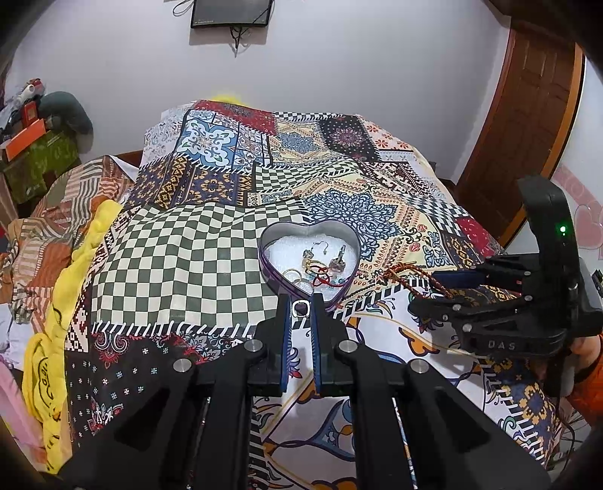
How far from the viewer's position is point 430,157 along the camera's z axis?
166.3 cm

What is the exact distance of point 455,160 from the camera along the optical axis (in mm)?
1731

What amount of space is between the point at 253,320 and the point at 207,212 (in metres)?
0.157

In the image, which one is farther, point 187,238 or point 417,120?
point 417,120

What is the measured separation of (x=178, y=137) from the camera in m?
0.394

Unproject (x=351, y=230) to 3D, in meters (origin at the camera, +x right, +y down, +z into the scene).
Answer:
(0.051, -0.013, 0.238)

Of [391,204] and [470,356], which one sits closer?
[470,356]

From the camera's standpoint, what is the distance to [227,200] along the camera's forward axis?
12.93 inches

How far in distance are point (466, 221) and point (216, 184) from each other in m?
0.450

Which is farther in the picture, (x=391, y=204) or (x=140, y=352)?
(x=391, y=204)

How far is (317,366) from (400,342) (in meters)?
0.113

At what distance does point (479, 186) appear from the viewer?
60.62 inches

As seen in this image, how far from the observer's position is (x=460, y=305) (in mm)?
145

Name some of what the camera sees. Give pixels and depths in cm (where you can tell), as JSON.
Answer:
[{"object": "small silver ring", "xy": [300, 308]}, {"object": "wooden door", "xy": [528, 112]}, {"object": "red-and-gold braided bracelet", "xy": [410, 273]}, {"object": "purple heart-shaped tin", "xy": [277, 281], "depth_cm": 20.2}]

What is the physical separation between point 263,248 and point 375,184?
223 millimetres

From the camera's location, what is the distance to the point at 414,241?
249mm

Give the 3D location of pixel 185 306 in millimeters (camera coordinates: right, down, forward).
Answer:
(-106, 57, 186)

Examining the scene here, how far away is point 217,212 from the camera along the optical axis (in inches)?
11.41
